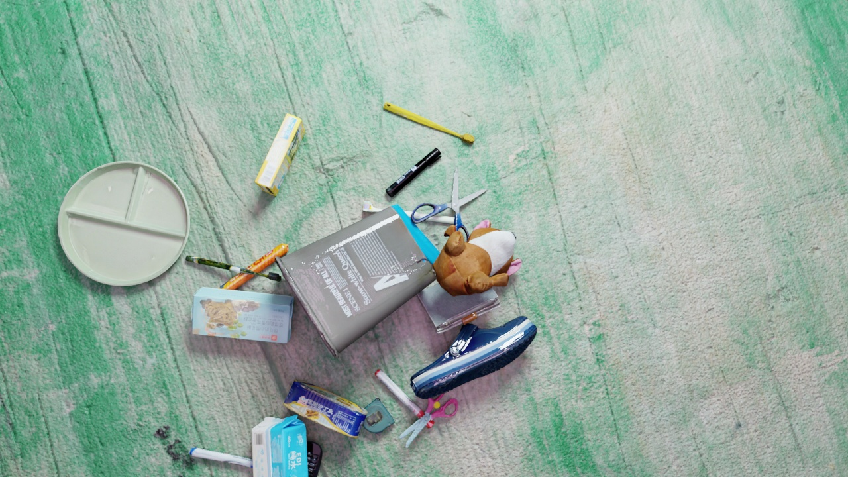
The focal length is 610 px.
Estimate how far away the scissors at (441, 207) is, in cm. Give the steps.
Edges: (411, 221), (486, 190)
Real span across the line of sight ≈ 15.4 cm
Span in pixels = sqrt((486 - 411)^2 + (221 - 190)^2) = 81 px
Distance from the camera = focal length * real span / span in pixels = 610 * 15.4 / 81 = 116.0 cm
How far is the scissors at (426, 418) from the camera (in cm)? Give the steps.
Edges: (399, 437), (456, 398)
Real span across the line of sight ≈ 12.7 cm
Span in pixels = sqrt((456 - 399)^2 + (437 - 398)^2) = 69 px
Distance from the camera = focal length * real span / span in pixels = 610 * 12.7 / 69 = 112.3 cm
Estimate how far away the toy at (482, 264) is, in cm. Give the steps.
Edges: (434, 261), (521, 261)
Real span across the line of sight ≈ 15.6 cm
Span in pixels = 521 - 434 = 87 px
Distance from the camera = focal length * real span / span in pixels = 610 * 15.6 / 87 = 109.4 cm
